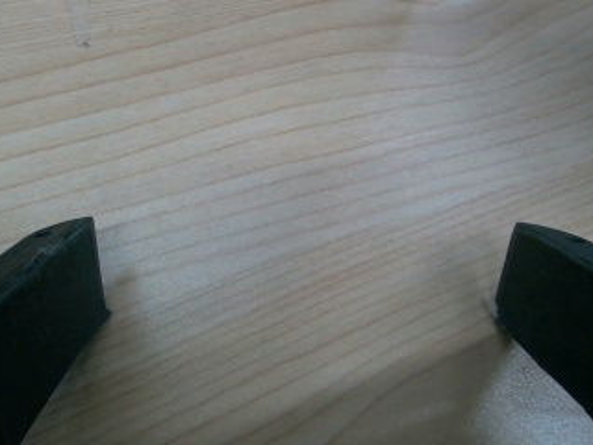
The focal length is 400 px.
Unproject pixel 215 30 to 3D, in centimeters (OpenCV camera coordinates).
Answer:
(-2.8, -6.6, 13.7)

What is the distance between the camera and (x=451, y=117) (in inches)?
5.08

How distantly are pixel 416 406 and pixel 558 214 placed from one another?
68 mm

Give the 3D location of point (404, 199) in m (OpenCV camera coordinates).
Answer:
(0.030, -0.006, 0.116)

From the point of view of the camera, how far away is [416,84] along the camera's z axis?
13.3 centimetres

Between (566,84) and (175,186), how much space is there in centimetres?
13.0

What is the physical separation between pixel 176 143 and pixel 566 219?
11.3 cm

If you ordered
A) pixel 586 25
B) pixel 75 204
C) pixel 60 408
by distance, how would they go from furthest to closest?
1. pixel 586 25
2. pixel 75 204
3. pixel 60 408

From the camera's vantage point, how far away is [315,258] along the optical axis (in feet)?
0.350

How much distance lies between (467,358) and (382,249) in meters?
0.033

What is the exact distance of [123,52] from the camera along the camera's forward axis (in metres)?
0.130

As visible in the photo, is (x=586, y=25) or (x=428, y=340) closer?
(x=428, y=340)

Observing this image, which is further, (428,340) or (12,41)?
(12,41)

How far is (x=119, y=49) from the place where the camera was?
0.427 feet

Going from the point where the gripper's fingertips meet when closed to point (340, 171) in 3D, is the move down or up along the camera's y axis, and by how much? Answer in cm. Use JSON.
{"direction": "up", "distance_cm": 2.2}

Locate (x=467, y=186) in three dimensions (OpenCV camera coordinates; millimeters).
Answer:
(49, -10, 120)

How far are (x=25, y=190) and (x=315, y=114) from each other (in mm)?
88

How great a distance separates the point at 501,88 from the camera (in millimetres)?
136

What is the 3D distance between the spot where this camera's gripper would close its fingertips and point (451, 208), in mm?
45

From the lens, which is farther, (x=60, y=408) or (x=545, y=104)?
(x=545, y=104)

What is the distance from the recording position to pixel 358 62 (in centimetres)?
13.6

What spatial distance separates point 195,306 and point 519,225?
2.93 inches

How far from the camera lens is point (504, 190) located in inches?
4.73

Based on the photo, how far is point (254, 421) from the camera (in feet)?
0.294

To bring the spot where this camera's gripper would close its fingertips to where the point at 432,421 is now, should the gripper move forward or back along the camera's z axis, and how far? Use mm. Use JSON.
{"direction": "back", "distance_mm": 20}

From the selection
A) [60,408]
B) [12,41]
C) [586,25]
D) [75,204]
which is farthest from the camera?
[586,25]

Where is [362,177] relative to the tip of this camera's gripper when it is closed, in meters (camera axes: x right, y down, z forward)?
(0.019, -0.021, 0.004)
